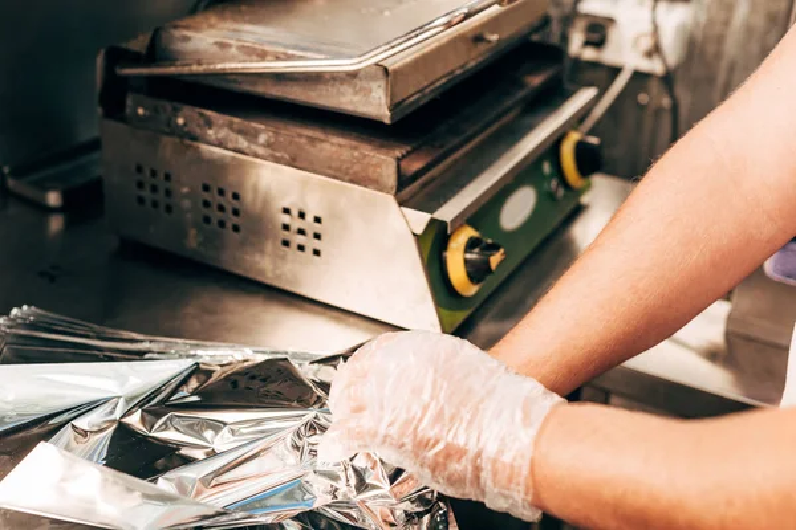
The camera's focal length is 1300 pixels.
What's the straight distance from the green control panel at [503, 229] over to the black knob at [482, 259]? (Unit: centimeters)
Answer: About 11.3 cm, straight-line.
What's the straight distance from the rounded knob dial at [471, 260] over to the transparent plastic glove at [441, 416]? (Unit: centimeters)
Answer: About 29.3 cm, straight-line.
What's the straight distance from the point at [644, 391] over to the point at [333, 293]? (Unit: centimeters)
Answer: About 31.5 cm, straight-line.
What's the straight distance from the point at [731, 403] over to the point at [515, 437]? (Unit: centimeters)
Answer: About 35.6 cm, straight-line.
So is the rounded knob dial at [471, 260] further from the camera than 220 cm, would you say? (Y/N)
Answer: N
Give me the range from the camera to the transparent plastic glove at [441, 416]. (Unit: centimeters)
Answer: 97.0 cm or so.
